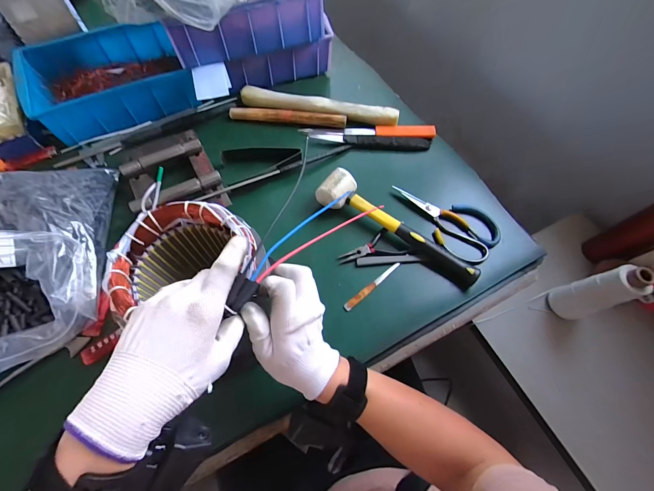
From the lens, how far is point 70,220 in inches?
16.90

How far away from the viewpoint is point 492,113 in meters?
0.81

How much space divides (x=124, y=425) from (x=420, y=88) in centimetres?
119.9

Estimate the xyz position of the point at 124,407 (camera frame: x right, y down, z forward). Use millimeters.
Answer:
(-129, 102, 186)

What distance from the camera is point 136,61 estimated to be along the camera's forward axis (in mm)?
664

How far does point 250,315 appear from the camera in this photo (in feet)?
0.88

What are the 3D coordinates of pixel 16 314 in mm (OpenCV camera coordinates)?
(-439, 97, 415)

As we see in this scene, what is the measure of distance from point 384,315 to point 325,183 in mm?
230

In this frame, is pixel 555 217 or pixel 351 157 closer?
pixel 351 157

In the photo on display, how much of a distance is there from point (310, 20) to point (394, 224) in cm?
42.4

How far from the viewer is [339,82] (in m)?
0.69

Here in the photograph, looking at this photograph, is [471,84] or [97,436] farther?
[471,84]

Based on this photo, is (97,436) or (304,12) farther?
(304,12)

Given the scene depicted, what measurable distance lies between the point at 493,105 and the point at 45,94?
103.6 cm

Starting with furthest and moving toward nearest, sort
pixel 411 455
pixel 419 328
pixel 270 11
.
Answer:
pixel 270 11, pixel 419 328, pixel 411 455

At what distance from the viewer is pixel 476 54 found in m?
0.84

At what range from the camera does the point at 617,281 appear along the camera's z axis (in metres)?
0.51

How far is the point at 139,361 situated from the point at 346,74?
701 mm

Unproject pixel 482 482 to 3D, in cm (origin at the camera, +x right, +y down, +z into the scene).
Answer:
(13.8, 21.1, 26.1)

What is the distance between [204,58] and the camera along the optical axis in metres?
0.54

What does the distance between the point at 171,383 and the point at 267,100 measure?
0.58 meters

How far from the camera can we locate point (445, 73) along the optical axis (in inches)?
37.52

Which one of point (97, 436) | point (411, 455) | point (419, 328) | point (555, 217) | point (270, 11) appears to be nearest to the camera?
point (97, 436)
